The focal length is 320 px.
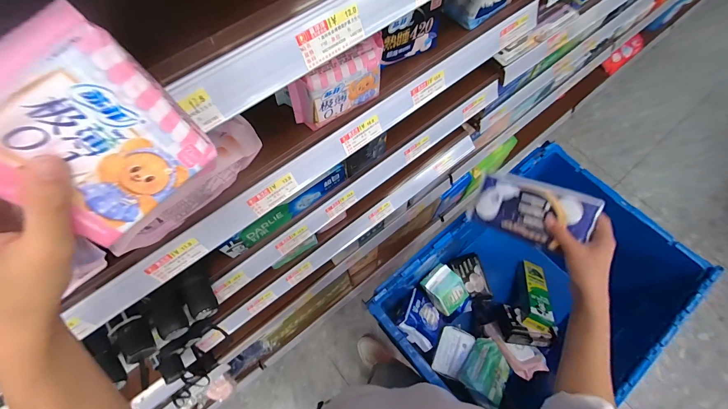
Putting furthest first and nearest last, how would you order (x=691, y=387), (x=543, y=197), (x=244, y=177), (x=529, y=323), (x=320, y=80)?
1. (x=691, y=387)
2. (x=529, y=323)
3. (x=543, y=197)
4. (x=244, y=177)
5. (x=320, y=80)

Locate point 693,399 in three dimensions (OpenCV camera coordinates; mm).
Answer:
(1302, 771, 1278)

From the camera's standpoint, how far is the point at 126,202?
206 millimetres

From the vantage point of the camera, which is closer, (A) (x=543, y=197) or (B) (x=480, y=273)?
(A) (x=543, y=197)

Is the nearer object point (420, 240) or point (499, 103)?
point (499, 103)

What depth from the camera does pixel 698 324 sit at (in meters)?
1.387

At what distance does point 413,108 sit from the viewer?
478 mm

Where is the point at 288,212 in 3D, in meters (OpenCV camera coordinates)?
(-0.127, 0.013, 0.543)

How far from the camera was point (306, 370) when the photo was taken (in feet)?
4.455

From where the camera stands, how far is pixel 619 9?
0.901 m

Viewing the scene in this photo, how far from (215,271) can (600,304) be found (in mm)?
573

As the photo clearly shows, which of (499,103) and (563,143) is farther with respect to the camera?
(563,143)

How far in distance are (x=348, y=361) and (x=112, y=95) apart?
142.0 cm

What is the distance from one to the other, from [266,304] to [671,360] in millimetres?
1664

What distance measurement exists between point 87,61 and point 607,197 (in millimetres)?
894

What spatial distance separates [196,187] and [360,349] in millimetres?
1192

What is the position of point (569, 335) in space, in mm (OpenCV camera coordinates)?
(297, 189, 467)

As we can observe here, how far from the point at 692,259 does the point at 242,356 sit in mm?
1318

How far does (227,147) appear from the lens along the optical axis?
0.370m

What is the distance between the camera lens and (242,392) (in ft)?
4.563

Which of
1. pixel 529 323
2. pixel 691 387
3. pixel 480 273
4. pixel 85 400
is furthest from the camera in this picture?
pixel 691 387

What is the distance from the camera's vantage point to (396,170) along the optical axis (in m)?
0.643

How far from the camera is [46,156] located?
0.168 meters
